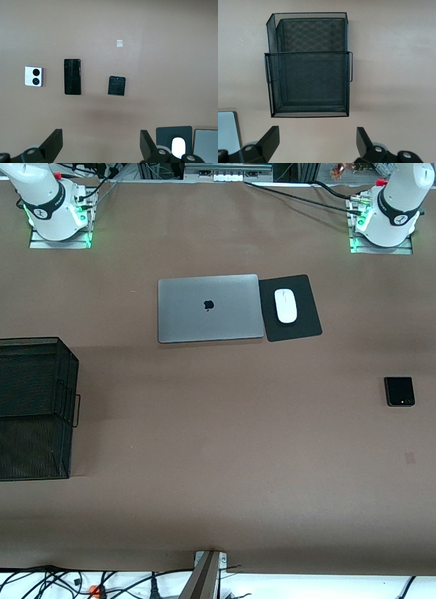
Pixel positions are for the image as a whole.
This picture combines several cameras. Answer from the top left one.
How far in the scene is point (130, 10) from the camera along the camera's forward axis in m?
0.536

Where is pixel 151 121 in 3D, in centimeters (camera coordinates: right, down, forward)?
(18.6, 17.5, 59.3)

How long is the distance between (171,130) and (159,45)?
0.384 meters

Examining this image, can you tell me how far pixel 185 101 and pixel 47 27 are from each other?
2.214 feet

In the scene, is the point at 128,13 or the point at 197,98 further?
the point at 197,98

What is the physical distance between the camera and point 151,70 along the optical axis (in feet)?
1.854

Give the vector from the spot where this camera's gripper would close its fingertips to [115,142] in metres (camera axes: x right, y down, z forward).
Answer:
(0.035, 0.217, 0.447)

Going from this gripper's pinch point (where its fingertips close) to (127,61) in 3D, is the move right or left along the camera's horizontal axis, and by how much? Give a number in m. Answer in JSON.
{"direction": "right", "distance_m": 0.086}

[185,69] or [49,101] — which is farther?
[49,101]

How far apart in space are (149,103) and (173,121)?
13.5 cm

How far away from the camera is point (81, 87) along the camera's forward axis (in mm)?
585

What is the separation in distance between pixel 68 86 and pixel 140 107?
0.334 metres

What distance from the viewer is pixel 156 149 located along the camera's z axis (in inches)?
4.30

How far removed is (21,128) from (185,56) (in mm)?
810

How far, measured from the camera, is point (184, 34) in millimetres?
541

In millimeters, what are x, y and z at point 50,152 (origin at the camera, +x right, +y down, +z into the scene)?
(-55, 65, 121)

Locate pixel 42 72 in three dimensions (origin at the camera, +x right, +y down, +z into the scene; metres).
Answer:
(-0.298, -0.045, 0.582)

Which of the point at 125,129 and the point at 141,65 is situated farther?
the point at 125,129

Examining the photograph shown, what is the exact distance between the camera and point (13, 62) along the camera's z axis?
22.92 inches

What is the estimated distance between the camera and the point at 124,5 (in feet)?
1.753

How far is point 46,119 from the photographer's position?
60.9 cm

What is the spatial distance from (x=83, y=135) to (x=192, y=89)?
0.529 m

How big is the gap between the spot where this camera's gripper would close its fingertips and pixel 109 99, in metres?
0.423

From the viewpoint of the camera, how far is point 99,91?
0.584 meters

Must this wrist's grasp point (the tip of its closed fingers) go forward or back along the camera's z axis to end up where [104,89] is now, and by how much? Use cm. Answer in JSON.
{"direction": "forward", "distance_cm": 41.8}
